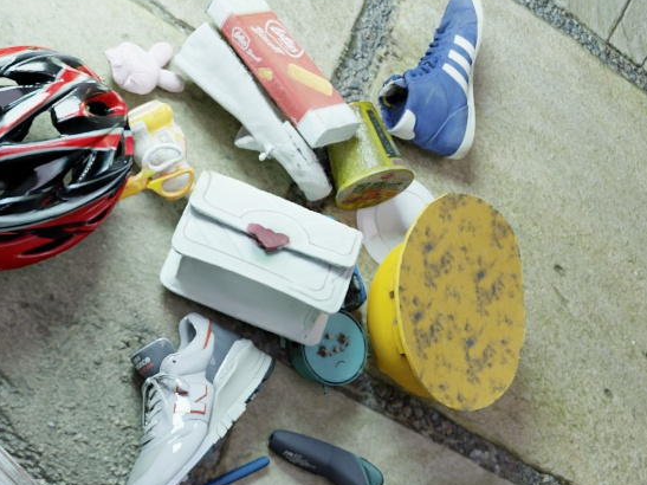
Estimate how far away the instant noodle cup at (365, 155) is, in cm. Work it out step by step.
Edges: (352, 103), (402, 191)
Real span: about 12.5 cm
Apparent span = sqrt((402 - 352)^2 + (191 - 103)^2) = 101 px
Focal length: about 1090 px
Distance = focal length * real span / apparent span = 1090 * 12.5 / 101 = 134.9 cm
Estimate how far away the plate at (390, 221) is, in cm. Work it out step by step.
Edges: (424, 186), (365, 248)
Real span: about 11.0 cm
Apparent span = sqrt((424 - 365)^2 + (248 - 186)^2) = 86 px
Distance = focal length * real span / apparent span = 1090 * 11.0 / 86 = 139.4 cm
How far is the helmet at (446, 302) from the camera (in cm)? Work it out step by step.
Edges: (450, 193), (450, 408)
Real span: about 25.6 cm
Apparent span = 408 - 193 = 215 px
Distance = focal length * real span / apparent span = 1090 * 25.6 / 215 = 129.8 cm
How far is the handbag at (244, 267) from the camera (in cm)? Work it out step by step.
Edges: (176, 226), (346, 297)
Real span: about 20.4 cm
Apparent span = sqrt((346 - 176)^2 + (297 - 226)^2) = 184 px
Distance = focal length * real span / apparent span = 1090 * 20.4 / 184 = 120.8 cm
